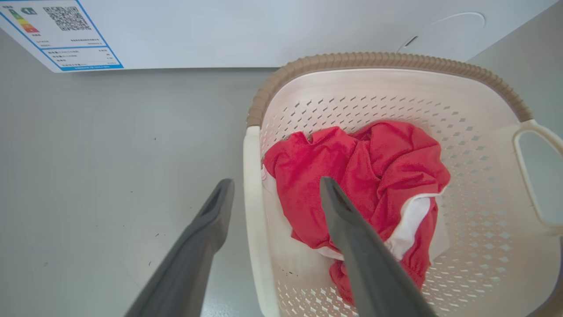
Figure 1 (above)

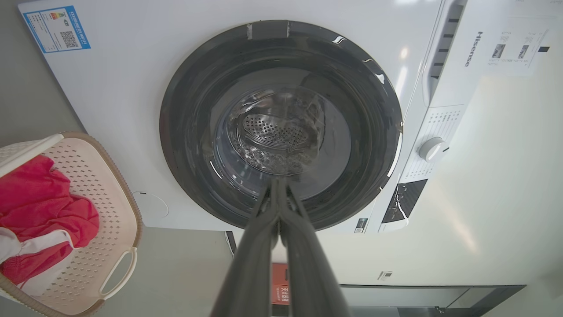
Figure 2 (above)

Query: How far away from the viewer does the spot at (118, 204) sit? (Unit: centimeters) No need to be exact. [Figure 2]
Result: Approximately 49 cm.
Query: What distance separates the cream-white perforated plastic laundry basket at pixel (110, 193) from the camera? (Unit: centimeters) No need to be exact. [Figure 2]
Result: Approximately 47 cm.
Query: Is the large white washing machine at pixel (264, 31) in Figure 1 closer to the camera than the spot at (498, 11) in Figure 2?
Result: Yes.
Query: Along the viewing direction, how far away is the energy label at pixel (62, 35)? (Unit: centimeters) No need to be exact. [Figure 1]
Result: Approximately 21 cm.
